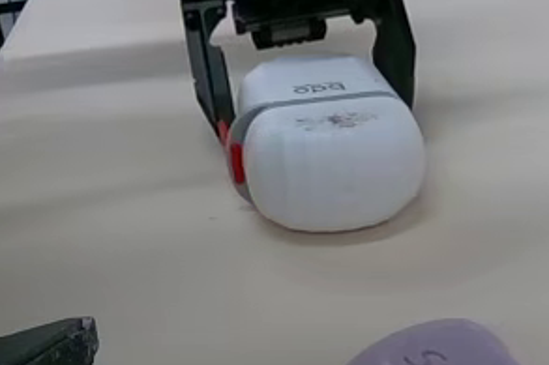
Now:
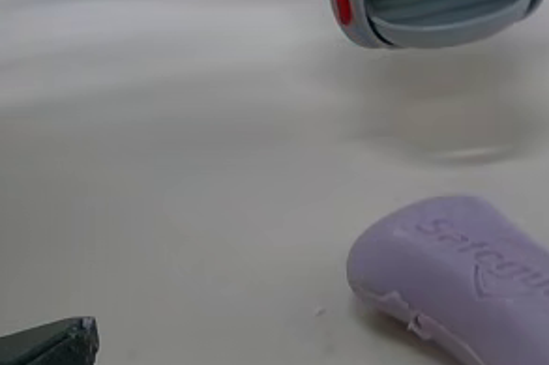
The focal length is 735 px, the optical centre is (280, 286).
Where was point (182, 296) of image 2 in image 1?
out of view
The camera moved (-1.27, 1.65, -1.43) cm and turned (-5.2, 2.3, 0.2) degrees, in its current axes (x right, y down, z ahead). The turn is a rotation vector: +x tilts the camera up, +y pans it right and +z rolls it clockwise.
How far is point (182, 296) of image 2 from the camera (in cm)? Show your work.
Same point in image 1: out of view, so can't triangulate
Estimated depth ~ 20.8 cm
